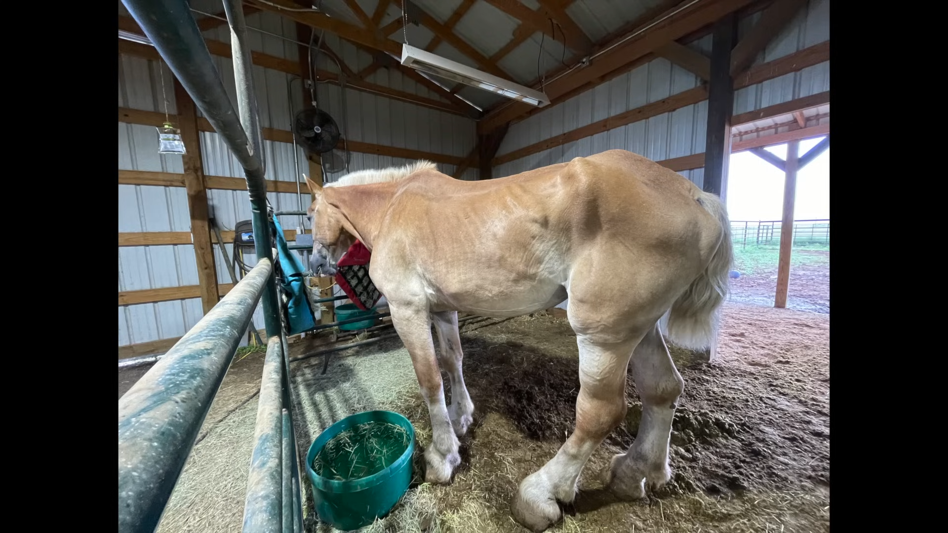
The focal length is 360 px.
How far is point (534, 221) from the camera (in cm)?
139.3
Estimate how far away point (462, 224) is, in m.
1.533
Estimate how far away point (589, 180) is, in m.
1.335
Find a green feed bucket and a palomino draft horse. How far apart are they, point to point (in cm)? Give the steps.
Green feed bucket: pixel (362, 489), depth ≈ 144.4 cm
Palomino draft horse: pixel (540, 266), depth ≈ 142.4 cm
Difference in the image plane ≈ 112.9 cm
Depth difference = 144.4 − 142.4 = 2.0 cm
Distance = √(difference in the image plane² + depth difference²) = √(112.9² + 2.0²) = 112.9 cm
